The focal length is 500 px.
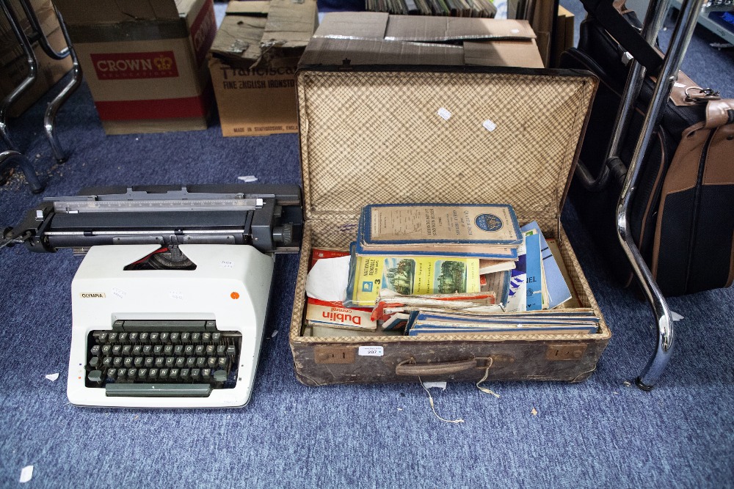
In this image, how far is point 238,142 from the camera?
2.25 metres

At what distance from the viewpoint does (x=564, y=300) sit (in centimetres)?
127

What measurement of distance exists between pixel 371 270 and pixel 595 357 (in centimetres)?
57

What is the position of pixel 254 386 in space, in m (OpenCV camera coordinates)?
(-0.29, 0.36, 1.28)

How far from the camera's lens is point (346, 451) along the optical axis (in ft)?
3.78

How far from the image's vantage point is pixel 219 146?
2.22 metres

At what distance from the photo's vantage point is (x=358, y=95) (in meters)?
1.20

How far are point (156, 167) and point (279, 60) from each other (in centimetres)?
68

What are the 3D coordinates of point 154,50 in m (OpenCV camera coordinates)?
(-0.87, -0.79, 2.05)

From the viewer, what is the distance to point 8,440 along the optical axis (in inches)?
46.2

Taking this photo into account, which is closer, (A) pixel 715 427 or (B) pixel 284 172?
(A) pixel 715 427

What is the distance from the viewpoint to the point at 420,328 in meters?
1.12

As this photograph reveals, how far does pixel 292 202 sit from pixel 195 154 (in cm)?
104

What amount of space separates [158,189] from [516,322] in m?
0.98

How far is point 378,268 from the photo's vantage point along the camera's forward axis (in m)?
1.25

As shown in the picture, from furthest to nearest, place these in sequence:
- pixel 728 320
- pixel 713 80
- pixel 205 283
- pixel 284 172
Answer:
pixel 713 80 → pixel 284 172 → pixel 728 320 → pixel 205 283

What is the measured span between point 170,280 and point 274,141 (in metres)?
1.24

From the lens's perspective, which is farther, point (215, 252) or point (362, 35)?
point (362, 35)

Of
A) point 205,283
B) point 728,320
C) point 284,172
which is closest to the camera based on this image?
point 205,283

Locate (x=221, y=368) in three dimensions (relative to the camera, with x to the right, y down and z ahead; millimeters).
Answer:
(-349, 297, 1199)

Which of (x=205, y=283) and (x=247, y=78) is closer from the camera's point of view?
(x=205, y=283)

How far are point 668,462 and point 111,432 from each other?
4.22 feet

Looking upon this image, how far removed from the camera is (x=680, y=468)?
3.68 feet
